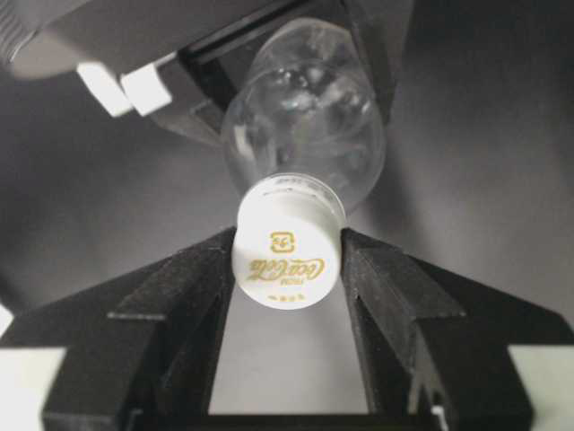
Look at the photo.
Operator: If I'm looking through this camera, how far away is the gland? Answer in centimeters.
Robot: This photo doesn't show any gland.
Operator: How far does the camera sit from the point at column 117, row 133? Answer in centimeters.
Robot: Roughly 33.7 centimeters from the viewpoint.
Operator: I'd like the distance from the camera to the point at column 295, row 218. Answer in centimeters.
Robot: Approximately 14.5 centimeters.
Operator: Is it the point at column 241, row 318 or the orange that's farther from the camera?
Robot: I don't see any orange in this image.
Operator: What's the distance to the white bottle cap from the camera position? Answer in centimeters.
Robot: Somewhere near 14.9 centimeters.
